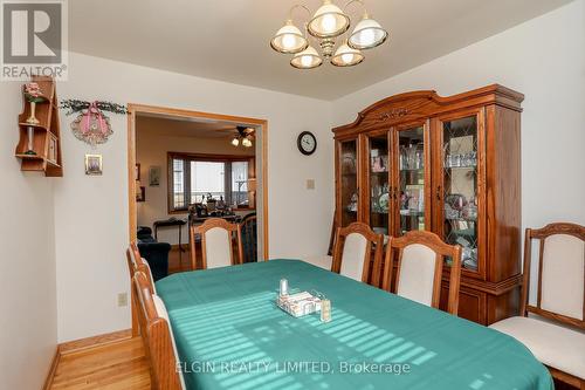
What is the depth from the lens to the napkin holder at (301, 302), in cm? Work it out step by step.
Edge pixels: (277, 306), (320, 299)
True span across the view ≈ 20.4 cm
Span in the image = √((320 − 277)² + (306 − 299)²) = 44 px
Focal length ≈ 310 px
Depth = focal length × true span ÷ span in the image = 310 × 20.4 ÷ 44 = 143.7 cm
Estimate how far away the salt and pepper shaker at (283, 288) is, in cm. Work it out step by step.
Edge pixels: (283, 278), (283, 296)
True span across the view ≈ 9.2 cm
Span in the image = 296 − 278 = 18 px
Depth = focal length × true span ÷ span in the image = 310 × 9.2 ÷ 18 = 158.4 cm
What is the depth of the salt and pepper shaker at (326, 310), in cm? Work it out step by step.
Edge pixels: (325, 298), (325, 322)
True span across the view ≈ 10.2 cm
Span in the image = 322 − 298 = 24 px
Depth = focal length × true span ÷ span in the image = 310 × 10.2 ÷ 24 = 131.8 cm
